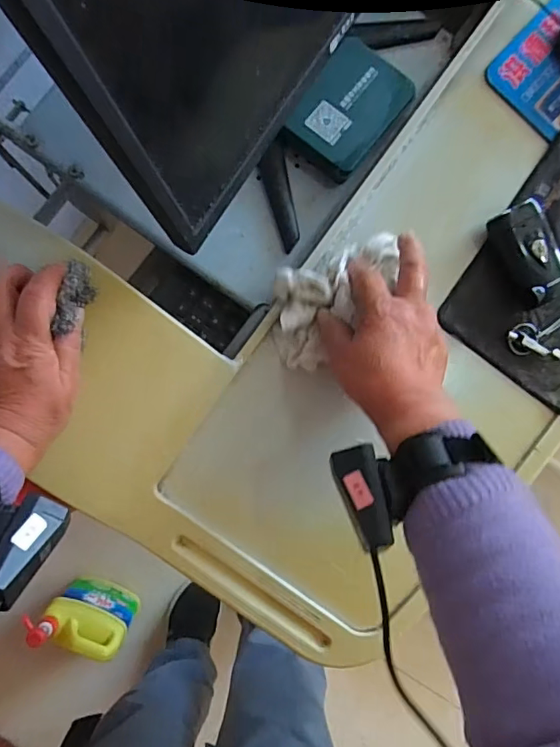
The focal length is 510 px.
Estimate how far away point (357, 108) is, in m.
0.48
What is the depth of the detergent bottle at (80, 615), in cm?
95.3
